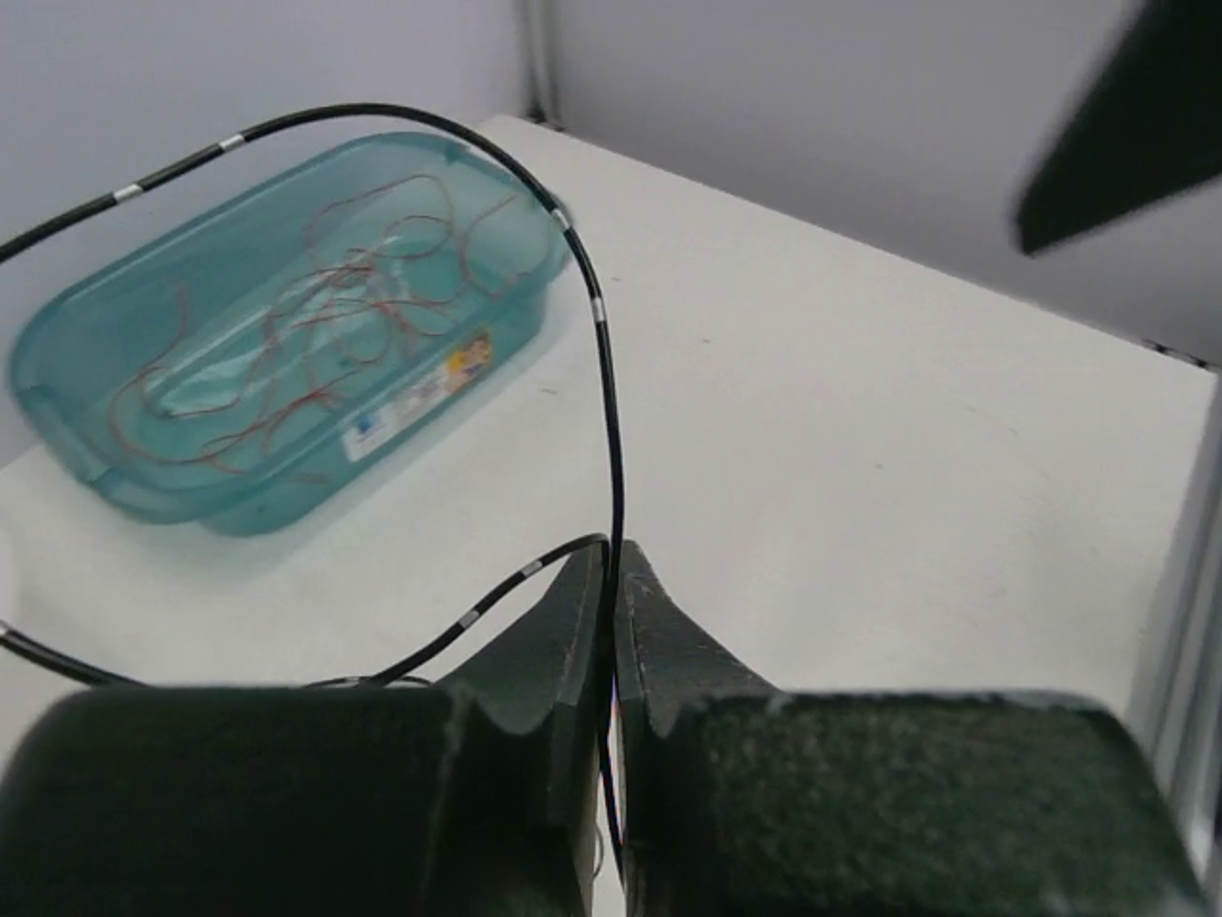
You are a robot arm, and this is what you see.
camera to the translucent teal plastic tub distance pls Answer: 57.5 centimetres
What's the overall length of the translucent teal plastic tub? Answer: 36.2 centimetres
